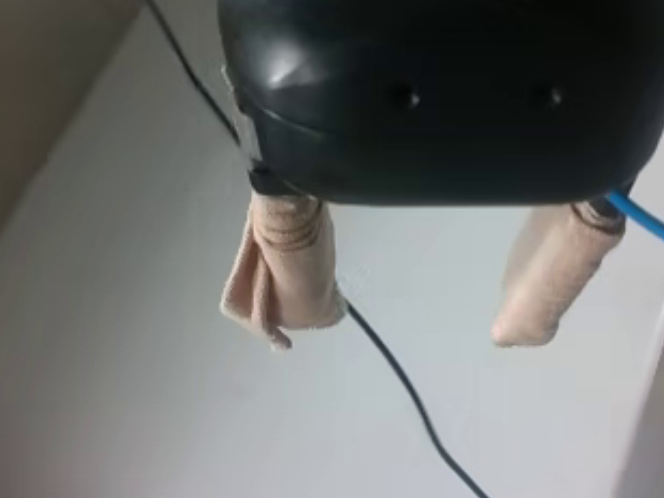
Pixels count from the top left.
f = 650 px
Pixel (166, 162) sits 192 cm from the camera.
From the camera's viewpoint, the farther of pixel (424, 471) and pixel (211, 48) is pixel (211, 48).
Seen from the camera, pixel (1, 132) lies at a depth of 212 cm.
Measured from the camera, the closer of pixel (213, 204) and pixel (286, 396) is pixel (286, 396).
distance from pixel (54, 363) to pixel (211, 48) is roughly 104 cm
The picture puts pixel (54, 363) at a depth of 173 cm.
The estimated distance from pixel (424, 471) to pixel (1, 132) is 172 cm.
